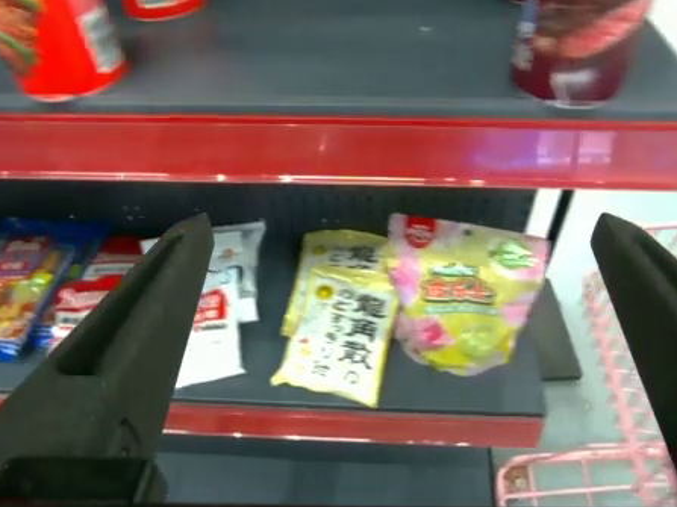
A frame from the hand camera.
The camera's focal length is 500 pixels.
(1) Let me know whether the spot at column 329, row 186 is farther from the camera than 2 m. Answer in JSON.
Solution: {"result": false}
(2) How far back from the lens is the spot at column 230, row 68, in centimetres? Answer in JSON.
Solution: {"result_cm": 33}
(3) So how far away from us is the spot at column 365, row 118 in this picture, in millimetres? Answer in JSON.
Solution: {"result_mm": 298}
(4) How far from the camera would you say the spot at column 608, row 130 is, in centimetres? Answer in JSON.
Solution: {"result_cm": 28}
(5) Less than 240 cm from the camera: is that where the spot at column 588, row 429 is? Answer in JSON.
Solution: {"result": true}
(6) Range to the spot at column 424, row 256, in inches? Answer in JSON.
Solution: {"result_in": 22}
